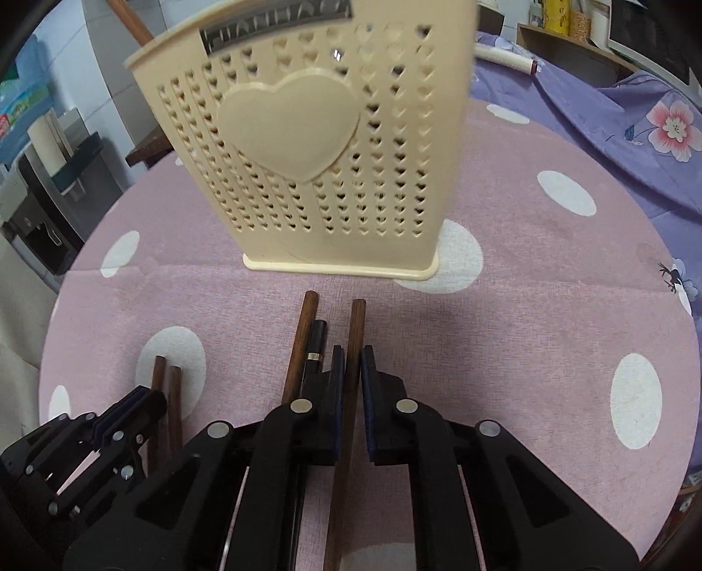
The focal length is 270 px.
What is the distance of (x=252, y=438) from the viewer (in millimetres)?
69

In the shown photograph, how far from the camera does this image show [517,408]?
10.8cm

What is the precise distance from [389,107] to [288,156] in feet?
0.15

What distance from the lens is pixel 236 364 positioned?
0.14 metres

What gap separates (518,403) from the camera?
0.359 feet

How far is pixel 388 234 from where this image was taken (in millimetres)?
133

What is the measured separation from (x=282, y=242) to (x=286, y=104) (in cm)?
8.7

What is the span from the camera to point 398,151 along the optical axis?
3.60 inches

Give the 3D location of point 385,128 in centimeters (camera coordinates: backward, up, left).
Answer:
(-8.3, 5.5, -1.3)

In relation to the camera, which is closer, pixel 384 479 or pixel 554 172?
pixel 384 479

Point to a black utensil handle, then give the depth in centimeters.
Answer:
(316, 343), 13.7 centimeters

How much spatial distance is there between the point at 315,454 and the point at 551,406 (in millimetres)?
125

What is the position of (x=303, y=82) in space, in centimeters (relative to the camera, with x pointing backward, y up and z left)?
(-7.0, 6.6, 1.6)

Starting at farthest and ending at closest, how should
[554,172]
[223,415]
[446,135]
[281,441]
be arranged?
[554,172]
[223,415]
[446,135]
[281,441]

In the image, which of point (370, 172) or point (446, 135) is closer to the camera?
point (446, 135)

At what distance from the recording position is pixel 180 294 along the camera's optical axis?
0.18 meters

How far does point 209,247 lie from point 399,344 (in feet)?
0.54

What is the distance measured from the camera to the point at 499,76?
365mm
